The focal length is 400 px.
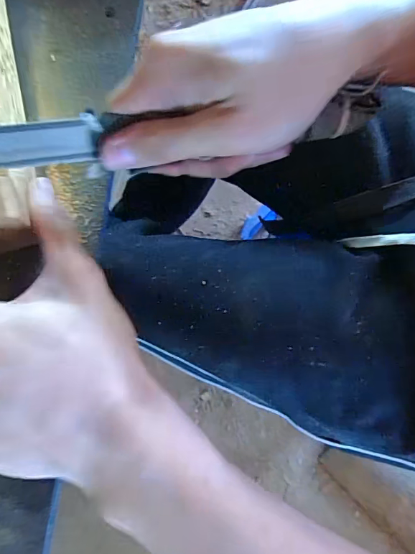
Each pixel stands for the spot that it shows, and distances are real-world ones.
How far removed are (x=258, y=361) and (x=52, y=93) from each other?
28.7 centimetres

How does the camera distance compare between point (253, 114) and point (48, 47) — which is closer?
point (253, 114)

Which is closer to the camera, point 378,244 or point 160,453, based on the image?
point 160,453

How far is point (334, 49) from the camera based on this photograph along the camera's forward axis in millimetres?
181

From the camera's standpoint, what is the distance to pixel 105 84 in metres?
0.234

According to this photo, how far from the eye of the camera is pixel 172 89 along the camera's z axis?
17.6cm

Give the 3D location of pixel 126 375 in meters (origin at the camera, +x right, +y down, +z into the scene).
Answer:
(-0.035, 0.042, 0.172)

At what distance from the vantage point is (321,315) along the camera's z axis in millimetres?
389

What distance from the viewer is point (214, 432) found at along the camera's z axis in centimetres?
92.6

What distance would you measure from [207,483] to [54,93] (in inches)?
8.76

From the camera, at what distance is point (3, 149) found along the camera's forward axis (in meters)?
0.175

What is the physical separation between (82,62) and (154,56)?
9.0 centimetres

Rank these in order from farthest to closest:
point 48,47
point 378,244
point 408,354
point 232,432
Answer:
point 232,432 > point 378,244 > point 408,354 > point 48,47

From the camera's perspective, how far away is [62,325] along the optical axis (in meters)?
0.163

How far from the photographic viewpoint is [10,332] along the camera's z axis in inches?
6.04

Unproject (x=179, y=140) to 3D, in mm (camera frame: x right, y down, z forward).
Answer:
(-13, -63, 182)

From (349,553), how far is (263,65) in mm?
224

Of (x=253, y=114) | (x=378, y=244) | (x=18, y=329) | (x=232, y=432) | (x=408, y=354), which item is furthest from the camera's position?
(x=232, y=432)

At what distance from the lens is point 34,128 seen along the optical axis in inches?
6.94

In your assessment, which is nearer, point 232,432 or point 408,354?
point 408,354

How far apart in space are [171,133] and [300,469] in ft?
3.013

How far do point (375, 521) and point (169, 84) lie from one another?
3.274ft

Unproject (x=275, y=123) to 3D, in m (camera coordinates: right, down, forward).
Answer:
(0.031, -0.072, 0.185)
